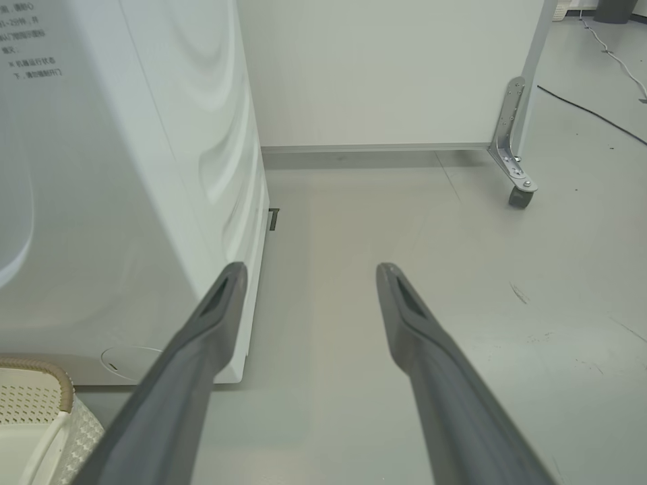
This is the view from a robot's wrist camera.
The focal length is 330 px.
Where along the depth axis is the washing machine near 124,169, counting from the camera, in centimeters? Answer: That's 22.0 cm.
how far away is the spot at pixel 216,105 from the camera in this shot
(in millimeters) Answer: Maybe 413 mm.
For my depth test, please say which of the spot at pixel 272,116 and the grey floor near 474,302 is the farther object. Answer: The spot at pixel 272,116.
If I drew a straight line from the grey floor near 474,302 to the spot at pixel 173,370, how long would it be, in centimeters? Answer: Roughly 59.6 cm in a straight line.
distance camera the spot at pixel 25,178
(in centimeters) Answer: 23.3 cm or so.
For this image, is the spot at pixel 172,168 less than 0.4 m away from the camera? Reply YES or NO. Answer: YES
